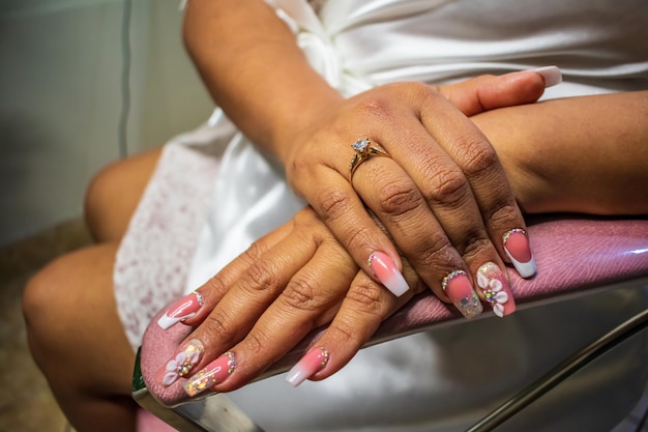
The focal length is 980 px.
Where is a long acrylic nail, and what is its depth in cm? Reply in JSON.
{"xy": [496, 289], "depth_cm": 40.7}
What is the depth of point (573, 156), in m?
0.426
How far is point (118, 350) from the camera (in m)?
0.566
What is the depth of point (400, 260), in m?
0.416
